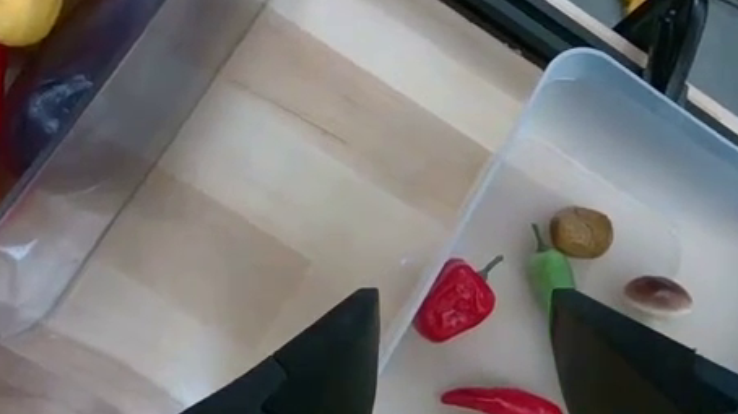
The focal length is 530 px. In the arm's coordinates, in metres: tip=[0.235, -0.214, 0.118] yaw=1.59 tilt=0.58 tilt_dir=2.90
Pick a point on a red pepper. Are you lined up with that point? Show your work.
Red pepper: pixel (457, 304)
Spot straight below the gripper: (409, 322)
Error right in the image: about 0.018 m
Error up in the image: about 0.008 m
Image right, in the arm's axes = (cos(yaw), sin(yaw)) = (cos(1.59), sin(1.59)) = (-0.019, 1.000)
Image up, in the arm's axes = (-sin(yaw), cos(yaw)) = (-1.000, -0.019)
Move = error right * image right + error up * image up = 0.018 * (-0.019, 1.000) + 0.008 * (-1.000, -0.019) = (-0.008, 0.018) m
Target = tip + move = (0.235, -0.214) + (-0.008, 0.018) = (0.227, -0.196) m
Length of the move = sqrt((-0.008)^2 + 0.018^2) = 0.01970 m
Lined up (within 0.02 m)? 0.01970 < 0.02, so yes
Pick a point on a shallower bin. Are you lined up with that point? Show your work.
Shallower bin: pixel (610, 150)
Spot straight below the gripper: (409, 322)
Error right in the image: about 0.094 m
Error up in the image: about 0.080 m
Image right, in the arm's axes = (cos(yaw), sin(yaw)) = (cos(1.59), sin(1.59)) = (-0.019, 1.000)
Image up, in the arm's axes = (-sin(yaw), cos(yaw)) = (-1.000, -0.019)
Move = error right * image right + error up * image up = 0.094 * (-0.019, 1.000) + 0.080 * (-1.000, -0.019) = (-0.082, 0.092) m
Target = tip + move = (0.235, -0.214) + (-0.082, 0.092) = (0.153, -0.122) m
Length of the move = sqrt((-0.082)^2 + 0.092^2) = 0.123 m
Lined up (within 0.02 m)? 0.123 >= 0.02, so no
